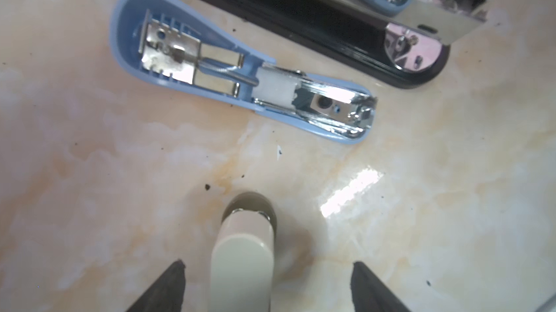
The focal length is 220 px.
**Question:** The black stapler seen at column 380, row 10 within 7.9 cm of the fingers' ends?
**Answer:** Nope.

